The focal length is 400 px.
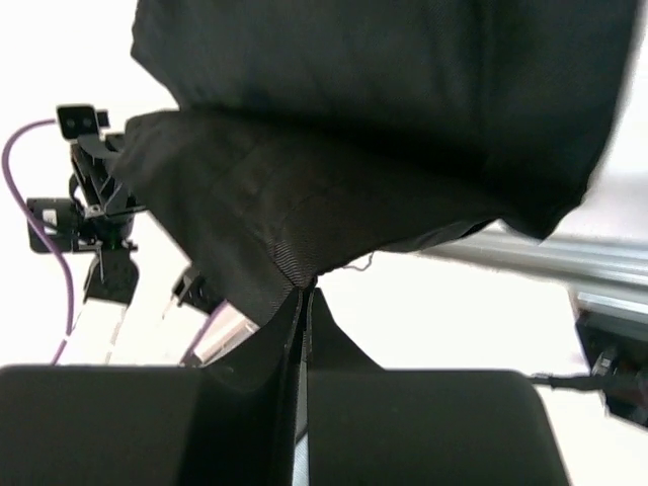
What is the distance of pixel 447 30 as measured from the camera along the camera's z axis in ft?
0.528

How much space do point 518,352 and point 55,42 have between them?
0.920m

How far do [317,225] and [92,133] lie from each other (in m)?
0.448

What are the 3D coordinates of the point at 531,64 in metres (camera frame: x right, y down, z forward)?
(0.079, -0.071, 0.151)

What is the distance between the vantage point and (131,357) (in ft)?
1.887

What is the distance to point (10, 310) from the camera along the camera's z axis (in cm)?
77.0

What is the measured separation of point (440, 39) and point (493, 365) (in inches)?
11.52

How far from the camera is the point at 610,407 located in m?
0.272

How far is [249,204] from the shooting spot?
0.199 meters

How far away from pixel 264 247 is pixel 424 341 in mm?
321

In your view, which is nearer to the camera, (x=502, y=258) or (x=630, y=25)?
(x=630, y=25)

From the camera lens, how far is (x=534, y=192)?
19.2 centimetres

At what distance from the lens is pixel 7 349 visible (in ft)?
2.559

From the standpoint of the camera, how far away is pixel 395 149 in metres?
0.232

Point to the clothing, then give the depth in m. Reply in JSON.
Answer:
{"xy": [354, 133], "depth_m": 0.243}

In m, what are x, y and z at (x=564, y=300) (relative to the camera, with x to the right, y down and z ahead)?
(0.143, 0.030, 0.233)

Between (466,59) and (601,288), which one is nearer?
(466,59)

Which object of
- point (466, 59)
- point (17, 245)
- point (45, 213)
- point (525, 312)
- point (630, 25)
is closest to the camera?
point (630, 25)
